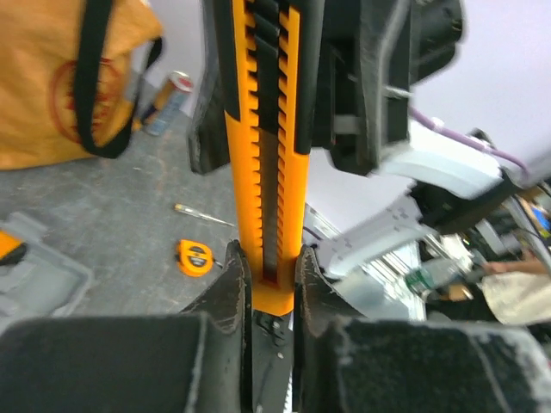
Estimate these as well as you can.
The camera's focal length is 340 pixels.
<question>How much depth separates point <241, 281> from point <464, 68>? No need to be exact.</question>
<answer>56 centimetres.</answer>
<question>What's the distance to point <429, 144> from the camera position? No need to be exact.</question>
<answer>35 centimetres.</answer>
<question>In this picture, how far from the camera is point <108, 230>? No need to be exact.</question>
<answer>52 centimetres.</answer>
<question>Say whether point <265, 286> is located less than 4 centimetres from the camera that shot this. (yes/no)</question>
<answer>No.</answer>
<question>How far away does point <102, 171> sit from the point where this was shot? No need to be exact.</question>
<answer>57 centimetres.</answer>
